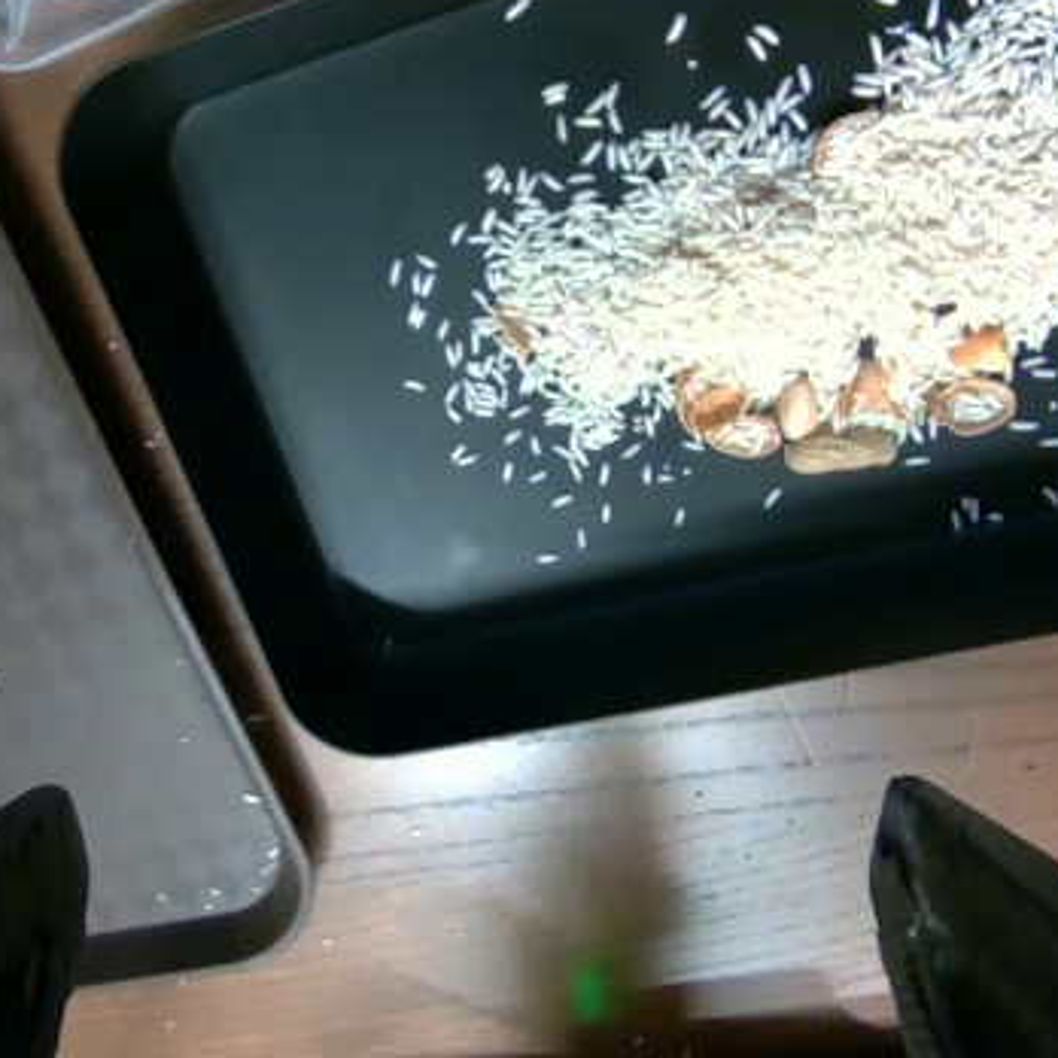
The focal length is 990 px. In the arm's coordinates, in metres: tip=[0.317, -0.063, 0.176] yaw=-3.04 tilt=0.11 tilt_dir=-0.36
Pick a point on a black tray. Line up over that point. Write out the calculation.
Black tray: at (281, 147)
Where the gripper would land: (530, 380)
Error right in the picture: about -0.065 m
Error up in the picture: about 0.060 m
Picture right, in the arm's axes = (cos(yaw), sin(yaw)) = (cos(-3.04), sin(-3.04)) = (-0.995, -0.101)
Picture up, in the arm's axes = (-sin(yaw), cos(yaw)) = (0.101, -0.995)
Move = error right * picture right + error up * picture up = -0.065 * (-0.995, -0.101) + 0.060 * (0.101, -0.995) = (0.071, -0.053) m
Target = tip + move = (0.317, -0.063) + (0.071, -0.053) = (0.388, -0.116) m
Distance to move = sqrt(0.071^2 + (-0.053)^2) = 0.089 m
Lined up before moving (within 0.02 m)? 0.089 >= 0.02, so no
